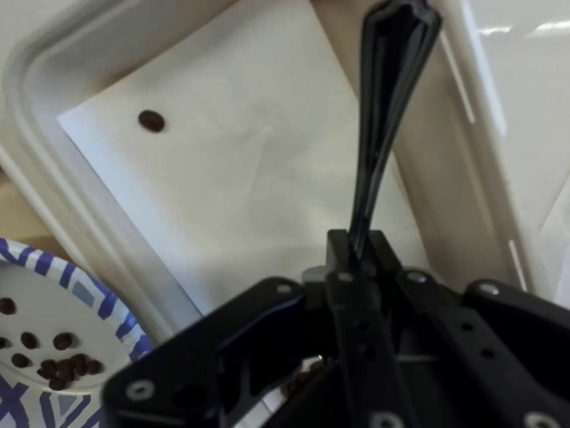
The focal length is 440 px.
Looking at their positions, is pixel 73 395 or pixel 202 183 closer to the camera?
pixel 202 183

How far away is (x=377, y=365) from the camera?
85mm

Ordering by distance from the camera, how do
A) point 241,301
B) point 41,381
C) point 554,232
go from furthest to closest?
1. point 41,381
2. point 554,232
3. point 241,301

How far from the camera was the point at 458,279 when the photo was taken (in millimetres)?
215

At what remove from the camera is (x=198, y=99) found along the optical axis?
0.19 metres

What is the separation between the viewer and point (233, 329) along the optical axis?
102 millimetres

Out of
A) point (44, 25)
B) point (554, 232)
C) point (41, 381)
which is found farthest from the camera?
point (41, 381)

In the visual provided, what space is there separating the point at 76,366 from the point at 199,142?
15.9 centimetres

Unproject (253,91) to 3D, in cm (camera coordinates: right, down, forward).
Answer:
(-1.4, -5.3, 19.0)

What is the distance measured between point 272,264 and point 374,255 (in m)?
0.08

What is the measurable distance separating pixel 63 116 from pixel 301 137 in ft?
0.36

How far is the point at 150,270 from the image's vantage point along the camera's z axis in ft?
0.73

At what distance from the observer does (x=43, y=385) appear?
0.860ft

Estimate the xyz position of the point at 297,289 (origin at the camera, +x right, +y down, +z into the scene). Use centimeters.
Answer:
(0.3, 2.1, 12.3)

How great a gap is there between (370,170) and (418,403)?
73 millimetres

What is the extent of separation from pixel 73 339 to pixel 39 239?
6.7 cm

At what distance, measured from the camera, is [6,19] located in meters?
0.18

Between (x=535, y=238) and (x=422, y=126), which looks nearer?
(x=422, y=126)

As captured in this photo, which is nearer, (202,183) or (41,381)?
(202,183)

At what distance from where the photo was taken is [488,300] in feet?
0.38

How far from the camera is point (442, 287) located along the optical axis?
126mm

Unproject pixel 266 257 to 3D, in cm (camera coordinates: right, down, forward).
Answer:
(-1.0, 2.2, 22.3)

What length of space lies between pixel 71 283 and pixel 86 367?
100 mm
